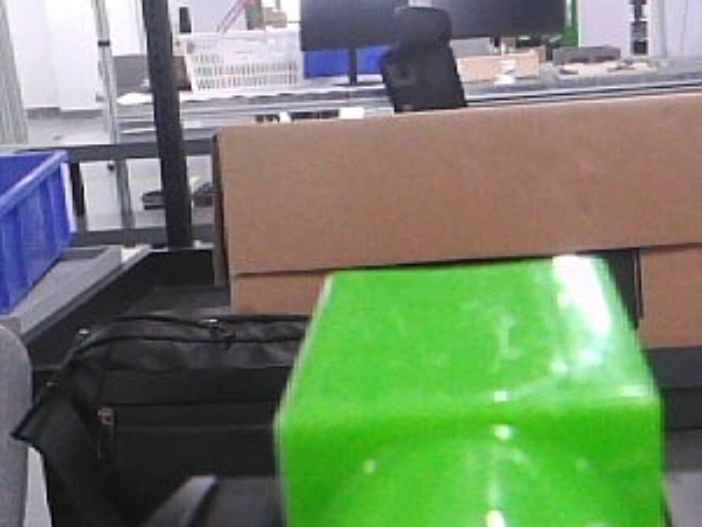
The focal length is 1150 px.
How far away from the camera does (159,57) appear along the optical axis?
6.053 feet

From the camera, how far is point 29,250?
159.8 centimetres

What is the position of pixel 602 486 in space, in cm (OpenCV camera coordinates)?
(1.9, 1.7, 8.7)

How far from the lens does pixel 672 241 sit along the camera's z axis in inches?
37.22

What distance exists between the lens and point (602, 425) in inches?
3.43

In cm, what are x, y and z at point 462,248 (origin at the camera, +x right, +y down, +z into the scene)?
(9.3, -1.3, 95.3)

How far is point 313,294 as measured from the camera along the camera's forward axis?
96.7 centimetres

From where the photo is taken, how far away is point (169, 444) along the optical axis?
83.2 cm

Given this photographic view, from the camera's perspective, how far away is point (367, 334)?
0.333 ft

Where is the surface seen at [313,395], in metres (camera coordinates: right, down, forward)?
(-0.003, 0.010, 0.092)

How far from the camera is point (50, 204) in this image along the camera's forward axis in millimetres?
1708

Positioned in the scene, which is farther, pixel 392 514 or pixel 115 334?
pixel 115 334

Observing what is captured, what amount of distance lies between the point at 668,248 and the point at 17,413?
667mm

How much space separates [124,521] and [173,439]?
0.07 metres

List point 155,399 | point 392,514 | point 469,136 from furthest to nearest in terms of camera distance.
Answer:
point 469,136 > point 155,399 > point 392,514

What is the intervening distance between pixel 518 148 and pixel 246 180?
0.740 ft

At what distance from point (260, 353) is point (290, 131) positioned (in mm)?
208

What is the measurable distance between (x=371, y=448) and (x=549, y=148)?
869 mm

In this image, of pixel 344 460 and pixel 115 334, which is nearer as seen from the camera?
pixel 344 460

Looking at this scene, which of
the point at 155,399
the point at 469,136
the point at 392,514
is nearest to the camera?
the point at 392,514

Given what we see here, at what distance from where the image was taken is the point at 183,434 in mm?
832

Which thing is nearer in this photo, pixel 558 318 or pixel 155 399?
pixel 558 318
